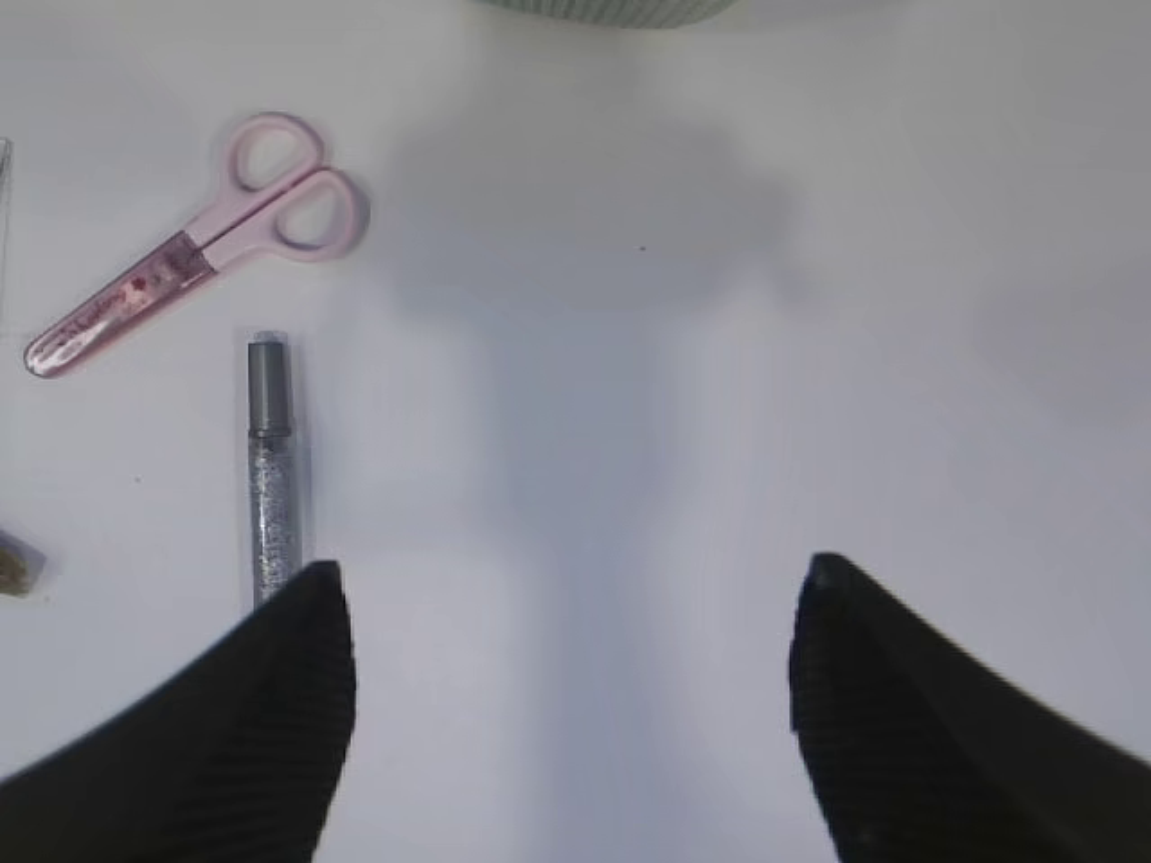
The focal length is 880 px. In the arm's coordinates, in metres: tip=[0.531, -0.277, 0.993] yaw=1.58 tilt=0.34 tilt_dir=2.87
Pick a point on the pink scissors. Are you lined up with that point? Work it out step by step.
Pink scissors: pixel (238, 225)
Going straight down, the gripper lands at: (505, 413)
Offset right in the image ≈ -0.090 m
Offset up in the image ≈ 0.067 m
Image right, in the arm's axes = (cos(yaw), sin(yaw)) = (cos(1.58), sin(1.58)) = (-0.009, 1.000)
Image up, in the arm's axes = (-sin(yaw), cos(yaw)) = (-1.000, -0.009)
Move = offset right × image right + offset up × image up = -0.090 × (-0.009, 1.000) + 0.067 × (-1.000, -0.009) = (-0.066, -0.091) m
Goal = tip + move = (0.531, -0.277) + (-0.066, -0.091) = (0.465, -0.368) m
Length of the move = √((-0.066)² + (-0.091)²) = 0.112 m
Lined up (within 0.02 m)? 0.112 ≥ 0.02, so no
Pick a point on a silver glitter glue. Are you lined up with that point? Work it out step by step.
Silver glitter glue: pixel (274, 493)
Going straight down, the gripper lands at: (505, 413)
Offset right in the image ≈ -0.078 m
Offset up in the image ≈ -0.025 m
Image right, in the arm's axes = (cos(yaw), sin(yaw)) = (cos(1.58), sin(1.58)) = (-0.009, 1.000)
Image up, in the arm's axes = (-sin(yaw), cos(yaw)) = (-1.000, -0.009)
Move = offset right × image right + offset up × image up = -0.078 × (-0.009, 1.000) + (-0.025) × (-1.000, -0.009) = (0.026, -0.078) m
Goal = tip + move = (0.531, -0.277) + (0.026, -0.078) = (0.557, -0.355) m
Length of the move = √(0.026² + (-0.078)²) = 0.082 m
Lined up (within 0.02 m)? 0.082 ≥ 0.02, so no
